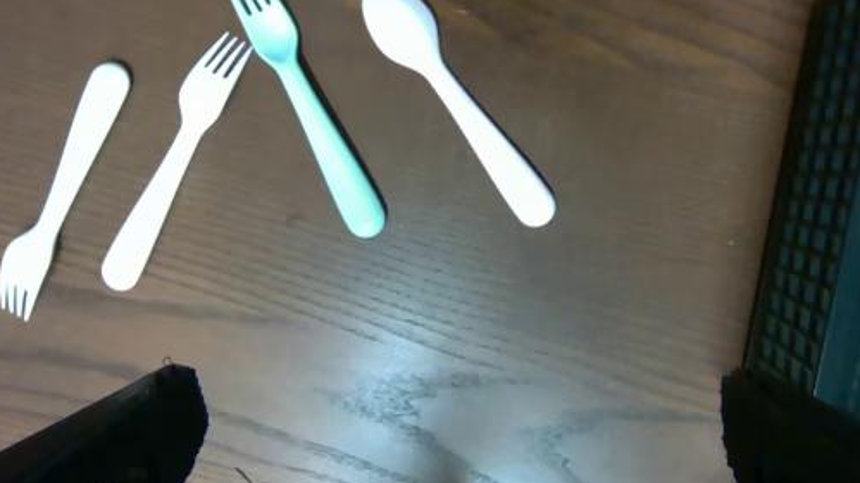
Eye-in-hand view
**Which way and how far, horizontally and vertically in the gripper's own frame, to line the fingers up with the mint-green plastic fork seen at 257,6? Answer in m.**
0.109 m to the left and 0.033 m up

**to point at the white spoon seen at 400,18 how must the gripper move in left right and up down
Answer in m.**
0.030 m to the left and 0.027 m up

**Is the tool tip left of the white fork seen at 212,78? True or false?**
false

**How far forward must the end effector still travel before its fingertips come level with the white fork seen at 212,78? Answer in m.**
0.236 m

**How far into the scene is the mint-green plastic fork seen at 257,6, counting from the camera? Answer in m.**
0.305 m

